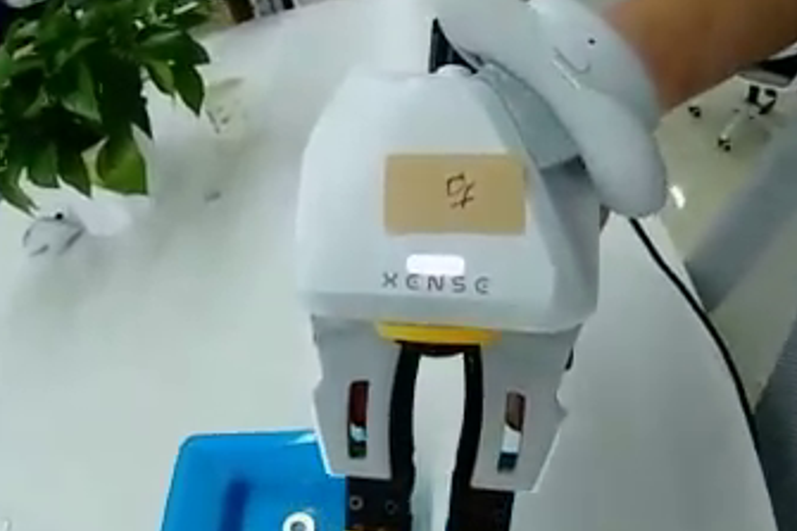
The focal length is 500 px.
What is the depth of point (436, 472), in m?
0.300
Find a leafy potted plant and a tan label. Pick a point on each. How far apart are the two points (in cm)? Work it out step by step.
Leafy potted plant: pixel (55, 115), depth ≈ 37.9 cm
Tan label: pixel (436, 191), depth ≈ 9.0 cm
Offset in the image plane ≈ 42.8 cm
Depth offset = 37.9 - 9.0 = 28.9 cm
Total distance = √(offset in the image plane² + depth offset²) = √(42.8² + 28.9²) = 51.6 cm
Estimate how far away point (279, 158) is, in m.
0.596
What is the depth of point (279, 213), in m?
0.509
